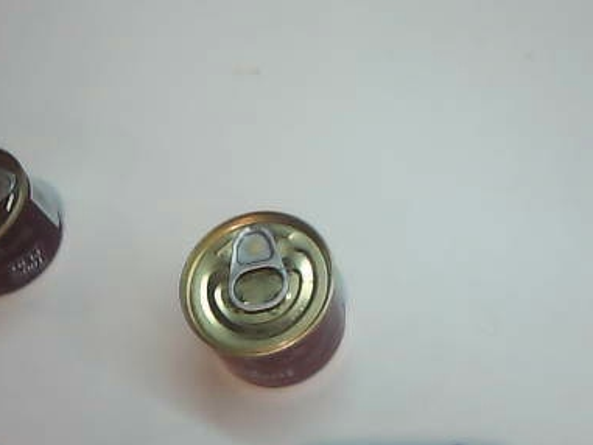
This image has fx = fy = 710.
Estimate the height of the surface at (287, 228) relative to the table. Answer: 3.6 cm.
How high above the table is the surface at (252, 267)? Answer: 3.6 cm.
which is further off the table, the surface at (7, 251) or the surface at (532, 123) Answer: The surface at (7, 251).
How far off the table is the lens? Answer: 25.2 cm.
